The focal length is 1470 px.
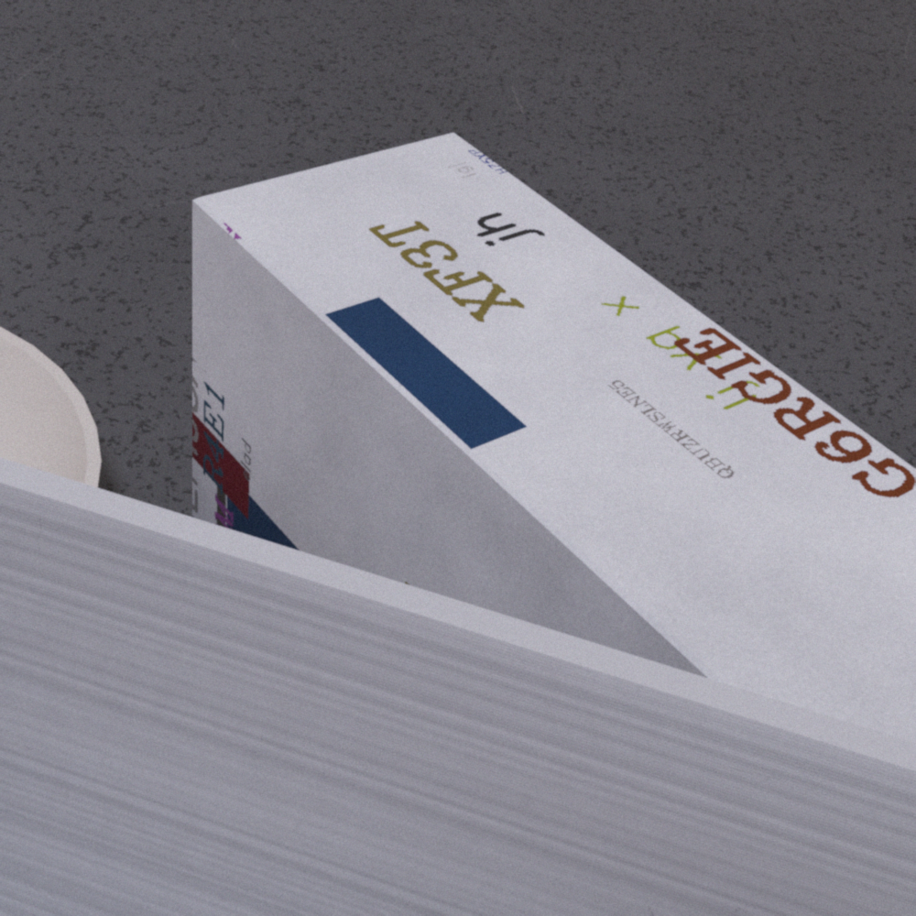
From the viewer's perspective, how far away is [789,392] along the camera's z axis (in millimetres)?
268

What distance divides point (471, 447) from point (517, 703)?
6.2 cm

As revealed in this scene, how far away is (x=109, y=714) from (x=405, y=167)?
143mm

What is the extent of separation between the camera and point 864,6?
2.277 ft

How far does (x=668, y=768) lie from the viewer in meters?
0.19

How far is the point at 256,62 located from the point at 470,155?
0.916ft

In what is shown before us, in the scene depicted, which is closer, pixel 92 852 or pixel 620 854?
pixel 620 854

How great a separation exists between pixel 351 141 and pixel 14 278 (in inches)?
5.69

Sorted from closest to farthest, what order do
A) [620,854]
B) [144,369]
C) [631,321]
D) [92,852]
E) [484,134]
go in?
1. [620,854]
2. [92,852]
3. [631,321]
4. [144,369]
5. [484,134]

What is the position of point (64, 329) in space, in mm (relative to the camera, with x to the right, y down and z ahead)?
(-115, -37, 428)

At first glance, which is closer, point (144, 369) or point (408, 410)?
point (408, 410)

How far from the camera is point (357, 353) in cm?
26.3

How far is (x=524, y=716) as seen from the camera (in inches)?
7.69

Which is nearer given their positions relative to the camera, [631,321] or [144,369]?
[631,321]

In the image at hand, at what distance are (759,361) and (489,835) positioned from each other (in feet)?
0.36

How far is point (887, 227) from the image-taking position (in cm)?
53.2

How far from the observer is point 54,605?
21.2 centimetres

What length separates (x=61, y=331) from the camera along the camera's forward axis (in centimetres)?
42.7

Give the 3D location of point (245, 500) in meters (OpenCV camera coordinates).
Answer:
(-0.047, 0.009, 0.323)

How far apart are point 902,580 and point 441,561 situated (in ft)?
0.26

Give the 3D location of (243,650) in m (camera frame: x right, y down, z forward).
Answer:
(-0.030, 0.027, 0.205)

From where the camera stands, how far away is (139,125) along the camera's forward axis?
1.725ft

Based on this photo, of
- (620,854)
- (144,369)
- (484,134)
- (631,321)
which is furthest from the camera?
(484,134)
